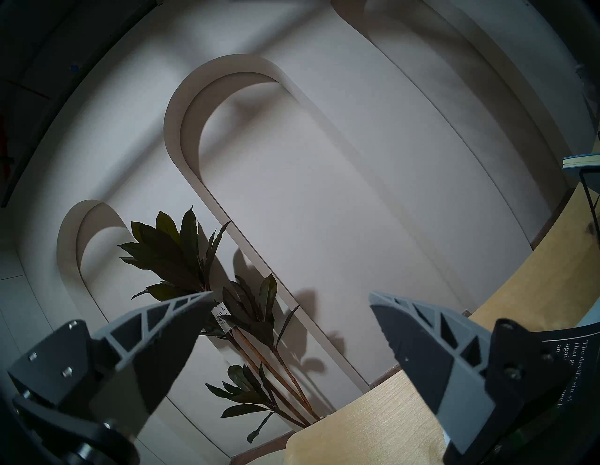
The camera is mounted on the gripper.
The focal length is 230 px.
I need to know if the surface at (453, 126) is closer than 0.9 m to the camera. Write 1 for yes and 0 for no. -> 0
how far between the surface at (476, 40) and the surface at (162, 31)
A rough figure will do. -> 2.1 m
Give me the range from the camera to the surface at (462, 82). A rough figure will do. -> 1.2 m
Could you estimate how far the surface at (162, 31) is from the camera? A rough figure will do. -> 1.2 m
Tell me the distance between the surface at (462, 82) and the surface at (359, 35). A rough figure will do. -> 0.8 m
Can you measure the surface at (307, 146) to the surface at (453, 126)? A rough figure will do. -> 0.9 m
